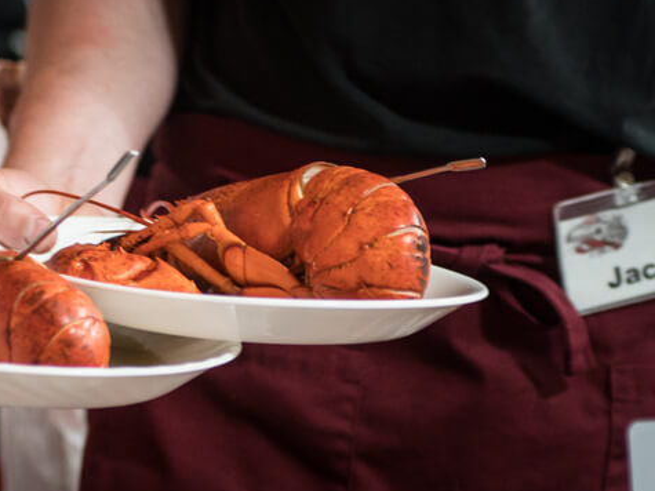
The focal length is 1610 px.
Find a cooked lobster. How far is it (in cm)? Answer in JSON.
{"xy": [280, 237], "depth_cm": 86.4}
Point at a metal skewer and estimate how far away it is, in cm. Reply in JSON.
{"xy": [79, 203], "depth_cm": 75.7}
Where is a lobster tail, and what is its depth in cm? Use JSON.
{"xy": [7, 308], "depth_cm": 77.3}
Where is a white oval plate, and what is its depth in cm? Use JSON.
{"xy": [248, 308], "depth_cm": 74.0}
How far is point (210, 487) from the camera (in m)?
1.058
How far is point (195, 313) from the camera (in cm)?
75.1
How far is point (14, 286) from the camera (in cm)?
78.2
